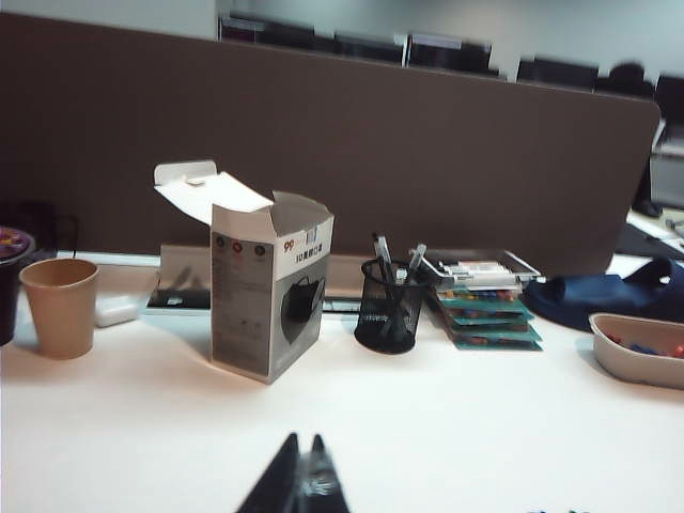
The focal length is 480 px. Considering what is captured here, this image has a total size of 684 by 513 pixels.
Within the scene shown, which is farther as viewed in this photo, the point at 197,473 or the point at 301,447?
the point at 301,447

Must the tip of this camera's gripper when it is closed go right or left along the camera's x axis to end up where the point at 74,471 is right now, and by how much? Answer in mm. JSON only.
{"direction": "left", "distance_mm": 215}

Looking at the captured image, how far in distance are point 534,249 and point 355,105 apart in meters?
0.409

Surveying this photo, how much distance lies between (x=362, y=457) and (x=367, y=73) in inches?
20.24

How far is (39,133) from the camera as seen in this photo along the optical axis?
0.672 metres

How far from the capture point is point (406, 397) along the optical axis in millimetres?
541

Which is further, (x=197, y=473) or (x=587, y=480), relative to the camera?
(x=587, y=480)

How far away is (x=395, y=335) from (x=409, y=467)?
0.204 m

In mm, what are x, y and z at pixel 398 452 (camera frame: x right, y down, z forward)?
(44, 184, 459)

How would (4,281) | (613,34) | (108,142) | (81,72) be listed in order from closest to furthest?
(4,281) < (81,72) < (108,142) < (613,34)

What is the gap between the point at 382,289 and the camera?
60.6cm

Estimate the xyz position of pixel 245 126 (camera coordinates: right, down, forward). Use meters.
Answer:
(-0.153, -0.190, 0.704)

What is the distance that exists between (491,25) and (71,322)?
3.595 metres

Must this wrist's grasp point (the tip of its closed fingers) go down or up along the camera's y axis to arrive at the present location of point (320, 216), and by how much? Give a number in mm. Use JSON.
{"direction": "up", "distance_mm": 87}

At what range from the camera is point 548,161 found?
796mm

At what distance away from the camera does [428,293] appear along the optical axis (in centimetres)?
74.7

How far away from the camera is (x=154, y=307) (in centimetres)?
66.0

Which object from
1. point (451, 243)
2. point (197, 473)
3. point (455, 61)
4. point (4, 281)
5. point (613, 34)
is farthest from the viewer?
point (613, 34)

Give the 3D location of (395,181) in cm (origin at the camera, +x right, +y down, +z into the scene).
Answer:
(7.1, -12.2, 76.9)

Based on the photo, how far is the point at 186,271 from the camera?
74.3cm

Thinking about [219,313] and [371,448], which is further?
[219,313]

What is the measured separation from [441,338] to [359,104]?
0.359m

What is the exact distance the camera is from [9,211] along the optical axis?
2.242 ft

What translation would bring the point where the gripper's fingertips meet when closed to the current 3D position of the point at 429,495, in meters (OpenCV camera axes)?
(0.076, 0.165, 0.321)

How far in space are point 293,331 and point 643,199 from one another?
1.564 meters

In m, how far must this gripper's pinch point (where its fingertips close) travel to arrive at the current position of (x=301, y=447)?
0.384

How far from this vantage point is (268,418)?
1.580 feet
